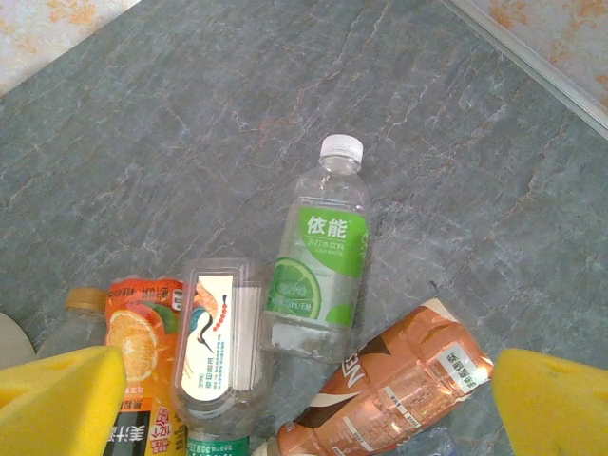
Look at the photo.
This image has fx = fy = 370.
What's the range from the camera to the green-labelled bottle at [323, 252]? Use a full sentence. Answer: The photo places the green-labelled bottle at [323, 252] at a depth of 23.9 cm.
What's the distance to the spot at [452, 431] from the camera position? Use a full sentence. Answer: The depth at the spot at [452, 431] is 24.1 cm.
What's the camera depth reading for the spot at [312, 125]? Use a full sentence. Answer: The spot at [312, 125] is at a depth of 33.8 cm.
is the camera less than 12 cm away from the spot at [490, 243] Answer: no
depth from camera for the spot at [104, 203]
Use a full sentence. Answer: Seen from the camera, the spot at [104, 203] lies at a depth of 36.4 cm.
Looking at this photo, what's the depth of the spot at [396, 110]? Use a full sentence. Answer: The distance from the camera to the spot at [396, 110] is 32.4 cm.
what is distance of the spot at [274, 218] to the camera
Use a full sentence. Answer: From the viewpoint of this photo, the spot at [274, 218] is 31.8 cm away.
